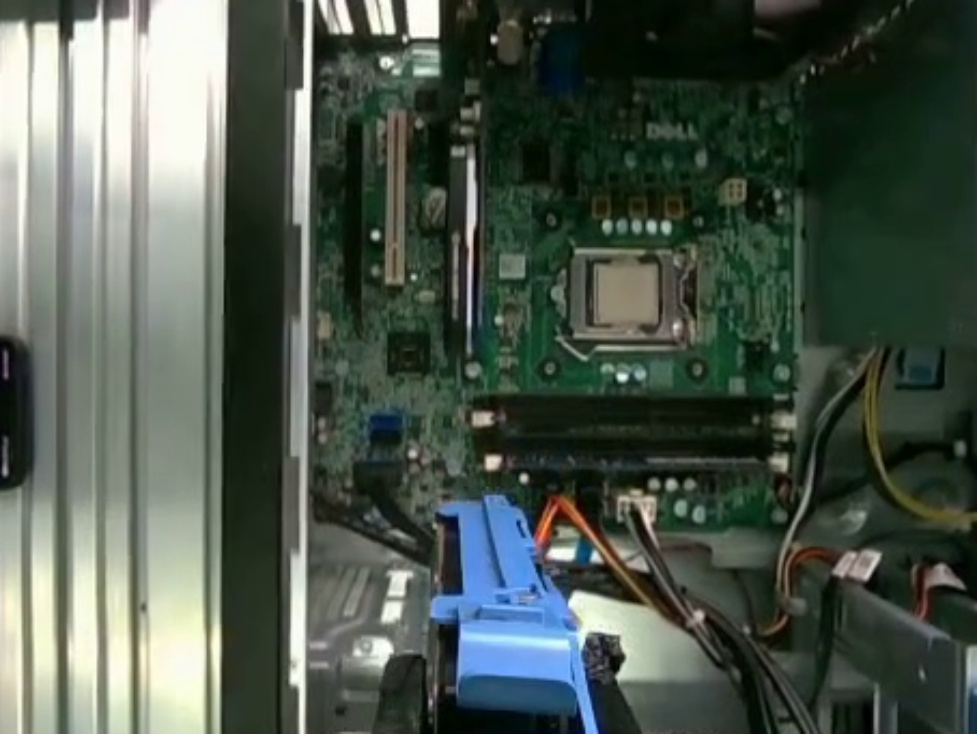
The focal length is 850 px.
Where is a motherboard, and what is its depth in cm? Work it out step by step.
Position in the image: (556, 267)
Edge pixels: (542, 493), (563, 89)
Apparent span = √((563 − 542)² + (493 − 89)²) = 405 px
Physical span ≈ 20.3 cm
Distance from the camera = focal length × physical span ÷ apparent span = 850 × 20.3 ÷ 405 = 42.6 cm
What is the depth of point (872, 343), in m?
0.370
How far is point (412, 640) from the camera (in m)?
0.305
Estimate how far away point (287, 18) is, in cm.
27.6
